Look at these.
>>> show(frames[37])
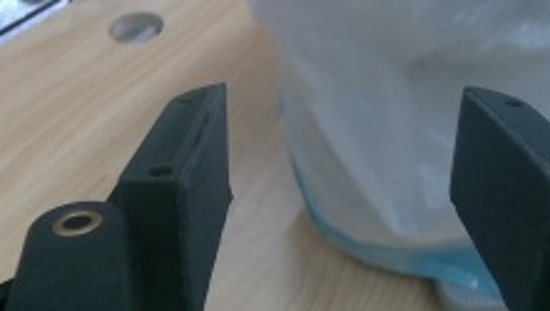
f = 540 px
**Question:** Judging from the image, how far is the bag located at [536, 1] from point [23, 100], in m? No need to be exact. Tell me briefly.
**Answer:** I get 0.39 m.

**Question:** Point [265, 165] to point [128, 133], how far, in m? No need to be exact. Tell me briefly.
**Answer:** roughly 0.11 m

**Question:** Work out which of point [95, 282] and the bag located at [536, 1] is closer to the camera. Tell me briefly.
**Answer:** Point [95, 282].

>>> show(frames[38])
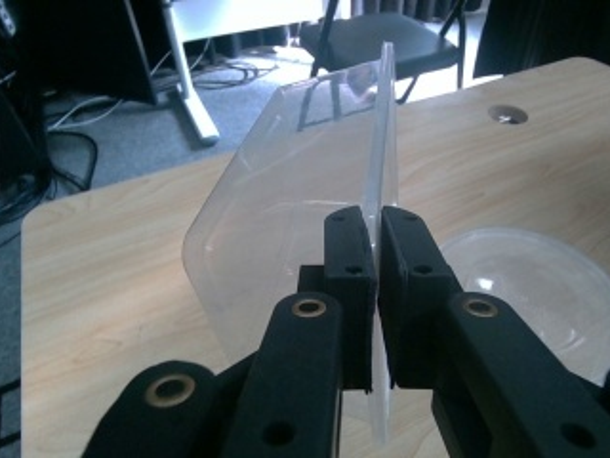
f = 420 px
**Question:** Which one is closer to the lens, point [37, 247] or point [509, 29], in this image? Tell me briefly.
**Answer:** Point [37, 247] is the nearer one.

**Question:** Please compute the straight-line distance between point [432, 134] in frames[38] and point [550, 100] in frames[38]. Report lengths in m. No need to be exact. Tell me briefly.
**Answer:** They're about 0.19 m apart.

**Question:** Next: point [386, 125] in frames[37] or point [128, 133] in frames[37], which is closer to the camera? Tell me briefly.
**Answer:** Point [386, 125] in frames[37] is the nearer one.

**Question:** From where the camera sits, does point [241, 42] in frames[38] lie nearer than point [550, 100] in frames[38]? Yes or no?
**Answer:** no

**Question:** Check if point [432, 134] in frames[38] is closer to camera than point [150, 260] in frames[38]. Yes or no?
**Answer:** no

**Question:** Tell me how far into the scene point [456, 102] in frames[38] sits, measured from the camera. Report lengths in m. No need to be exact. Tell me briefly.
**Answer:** About 0.54 m from the camera.

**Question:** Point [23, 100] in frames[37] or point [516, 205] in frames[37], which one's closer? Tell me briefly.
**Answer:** Point [516, 205] in frames[37] is closer.

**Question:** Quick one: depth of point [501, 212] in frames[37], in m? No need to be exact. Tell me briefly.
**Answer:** Roughly 0.09 m from the viewpoint.

